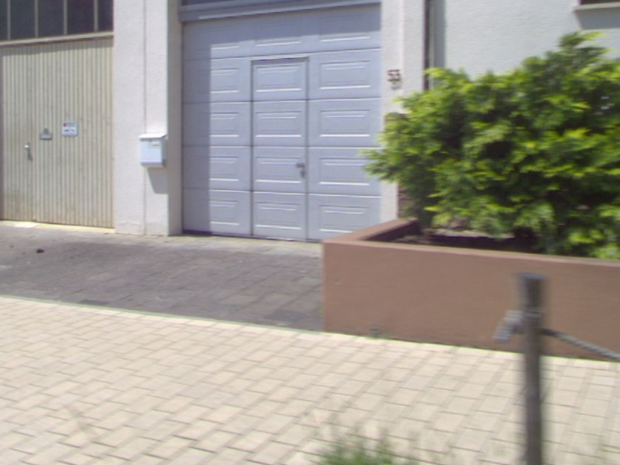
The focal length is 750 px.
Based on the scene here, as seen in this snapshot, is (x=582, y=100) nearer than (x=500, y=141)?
No

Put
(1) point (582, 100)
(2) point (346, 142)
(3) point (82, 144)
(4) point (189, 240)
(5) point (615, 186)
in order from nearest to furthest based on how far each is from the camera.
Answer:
(5) point (615, 186) → (1) point (582, 100) → (2) point (346, 142) → (4) point (189, 240) → (3) point (82, 144)

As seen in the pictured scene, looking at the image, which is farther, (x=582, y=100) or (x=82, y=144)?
(x=82, y=144)

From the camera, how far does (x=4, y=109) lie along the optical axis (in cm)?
1144

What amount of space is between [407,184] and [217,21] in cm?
461

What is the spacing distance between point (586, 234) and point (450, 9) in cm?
348

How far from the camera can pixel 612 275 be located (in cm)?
480

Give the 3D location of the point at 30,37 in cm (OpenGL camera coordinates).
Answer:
(-499, 334, -1282)

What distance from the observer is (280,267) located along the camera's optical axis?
25.8 ft

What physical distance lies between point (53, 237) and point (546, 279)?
724 centimetres

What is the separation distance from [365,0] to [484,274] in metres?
4.46

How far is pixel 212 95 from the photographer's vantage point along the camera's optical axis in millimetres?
9713

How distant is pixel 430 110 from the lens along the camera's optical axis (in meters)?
5.80

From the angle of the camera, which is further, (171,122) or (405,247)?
(171,122)

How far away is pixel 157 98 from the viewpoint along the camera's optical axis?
9758mm

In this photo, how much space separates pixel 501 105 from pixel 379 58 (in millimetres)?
3307

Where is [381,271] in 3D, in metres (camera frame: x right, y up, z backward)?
(0.50, -0.26, -5.46)

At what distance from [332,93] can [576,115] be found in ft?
13.0

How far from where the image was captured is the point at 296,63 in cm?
912

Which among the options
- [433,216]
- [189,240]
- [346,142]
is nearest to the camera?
[433,216]

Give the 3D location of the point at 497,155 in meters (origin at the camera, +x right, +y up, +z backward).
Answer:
(1.39, 0.56, -5.74)

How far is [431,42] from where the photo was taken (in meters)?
7.93

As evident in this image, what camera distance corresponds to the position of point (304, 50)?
9.04m
